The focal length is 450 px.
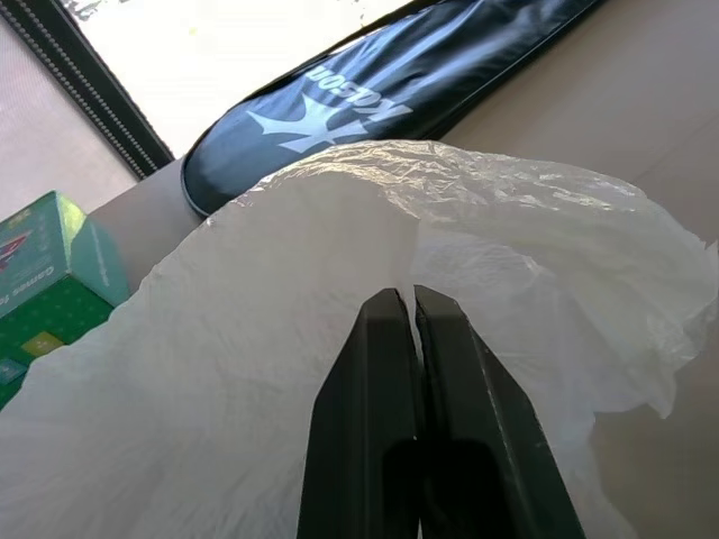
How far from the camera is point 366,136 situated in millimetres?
378

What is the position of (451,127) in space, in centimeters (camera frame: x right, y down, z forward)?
(8.1, -12.8, 39.3)

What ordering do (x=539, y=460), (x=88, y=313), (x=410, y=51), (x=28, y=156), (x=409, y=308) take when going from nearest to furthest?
(x=539, y=460), (x=409, y=308), (x=88, y=313), (x=410, y=51), (x=28, y=156)

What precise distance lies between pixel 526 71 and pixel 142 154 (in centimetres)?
58.5

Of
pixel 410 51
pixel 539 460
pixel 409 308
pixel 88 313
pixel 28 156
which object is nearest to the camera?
pixel 539 460

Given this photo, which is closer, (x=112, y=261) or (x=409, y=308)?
(x=409, y=308)

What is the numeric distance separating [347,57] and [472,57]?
0.452 feet

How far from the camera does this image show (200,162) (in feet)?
1.472

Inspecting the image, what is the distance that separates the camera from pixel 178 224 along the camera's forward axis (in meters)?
0.423

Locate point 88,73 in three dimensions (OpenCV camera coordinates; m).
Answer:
(-0.380, -0.278, 0.616)

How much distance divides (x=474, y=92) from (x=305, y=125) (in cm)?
15.8

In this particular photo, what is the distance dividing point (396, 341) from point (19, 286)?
306mm

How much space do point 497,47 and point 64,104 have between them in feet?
1.907

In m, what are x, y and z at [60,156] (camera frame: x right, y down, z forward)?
(-0.435, -0.168, 0.640)

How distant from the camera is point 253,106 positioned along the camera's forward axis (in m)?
0.486

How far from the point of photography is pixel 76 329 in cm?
30.3

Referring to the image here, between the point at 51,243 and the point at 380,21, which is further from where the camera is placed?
the point at 380,21

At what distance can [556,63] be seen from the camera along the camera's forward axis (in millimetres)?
408

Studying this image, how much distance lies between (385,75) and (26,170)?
21.05 inches

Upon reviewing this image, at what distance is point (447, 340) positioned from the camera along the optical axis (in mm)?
74

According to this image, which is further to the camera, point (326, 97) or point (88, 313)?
point (326, 97)

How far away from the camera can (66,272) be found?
282 mm

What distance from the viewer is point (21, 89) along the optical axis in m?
0.584
